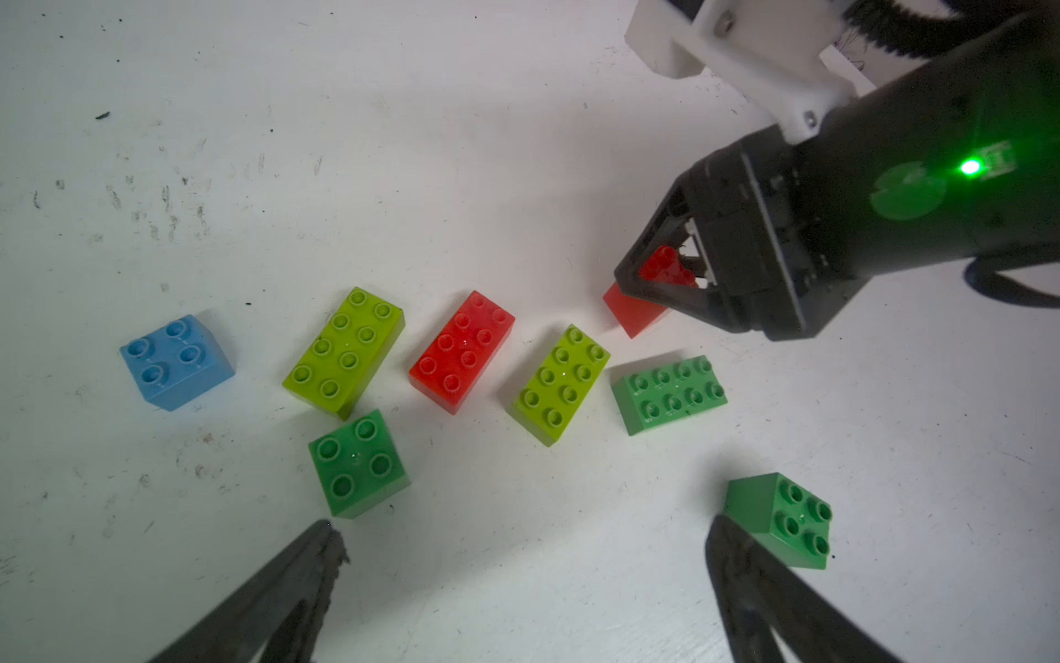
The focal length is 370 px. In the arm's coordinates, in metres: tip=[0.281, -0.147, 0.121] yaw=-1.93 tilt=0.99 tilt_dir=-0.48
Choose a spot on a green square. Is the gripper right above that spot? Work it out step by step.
Green square: at (362, 475)
Where the gripper would land: (485, 543)
Gap right in the picture ≈ -0.057 m
Gap up in the picture ≈ 0.024 m
Picture right, in the arm's axes = (cos(yaw), sin(yaw)) = (cos(-1.93), sin(-1.93)) = (-0.352, -0.936)
Picture up, in the arm's axes = (-sin(yaw), cos(yaw)) = (0.936, -0.352)
Move = gap right × picture right + gap up × picture up = -0.057 × (-0.352, -0.936) + 0.024 × (0.936, -0.352) = (0.043, 0.045) m
Goal = tip + move = (0.281, -0.147) + (0.043, 0.045) = (0.324, -0.102) m
Length of the move = √(0.043² + 0.045²) = 0.062 m
Lined up (within 0.02 m)? 0.062 ≥ 0.02, so no
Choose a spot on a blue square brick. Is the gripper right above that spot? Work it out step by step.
Blue square brick: at (178, 364)
Where the gripper would land: (485, 543)
Gap right in the picture ≈ -0.156 m
Gap up in the picture ≈ 0.071 m
Picture right, in the arm's axes = (cos(yaw), sin(yaw)) = (cos(-1.93), sin(-1.93)) = (-0.352, -0.936)
Picture up, in the arm's axes = (-sin(yaw), cos(yaw)) = (0.936, -0.352)
Move = gap right × picture right + gap up × picture up = -0.156 × (-0.352, -0.936) + 0.071 × (0.936, -0.352) = (0.121, 0.121) m
Goal = tip + move = (0.281, -0.147) + (0.121, 0.121) = (0.402, -0.026) m
Length of the move = √(0.121² + 0.121²) = 0.171 m
Lined up (within 0.02 m)? 0.171 ≥ 0.02, so no
